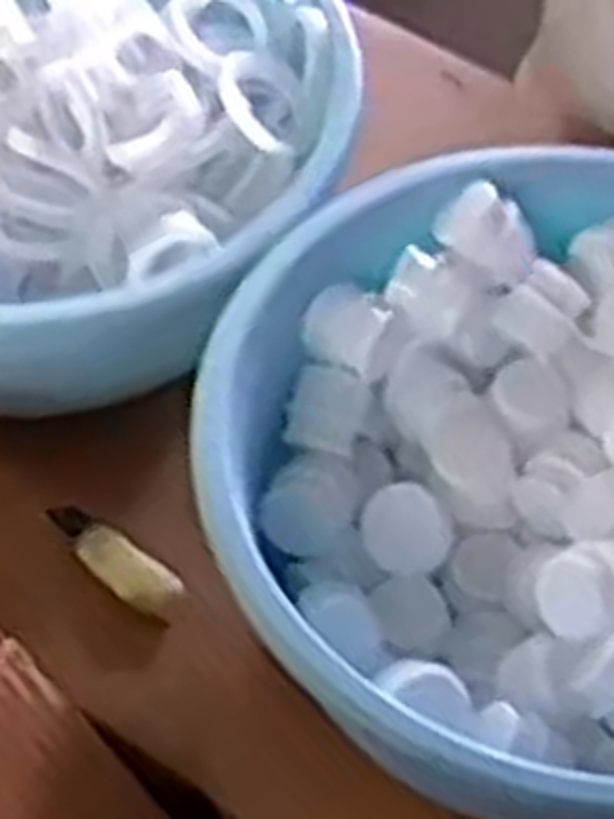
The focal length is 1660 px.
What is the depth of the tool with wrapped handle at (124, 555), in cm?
91.9
